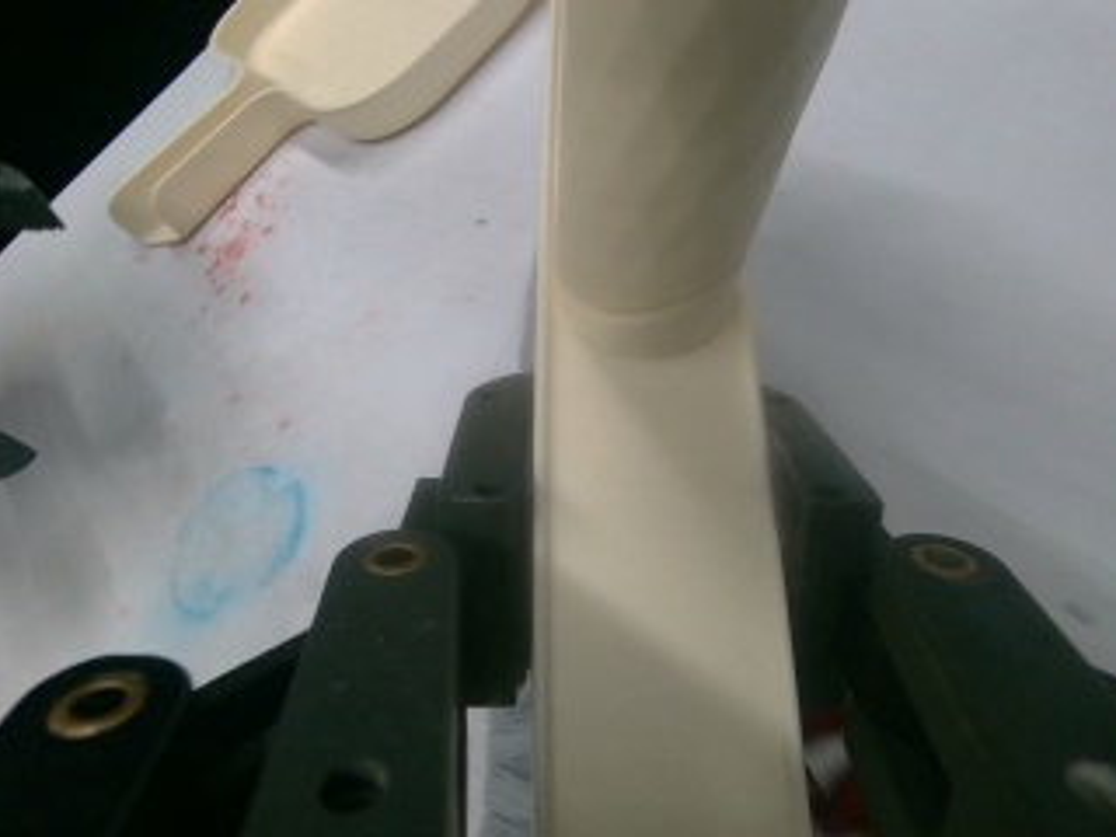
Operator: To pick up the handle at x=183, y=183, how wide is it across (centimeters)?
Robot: 2.9 cm
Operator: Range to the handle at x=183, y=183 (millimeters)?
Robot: 299 mm
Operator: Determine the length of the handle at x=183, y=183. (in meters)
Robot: 0.084 m
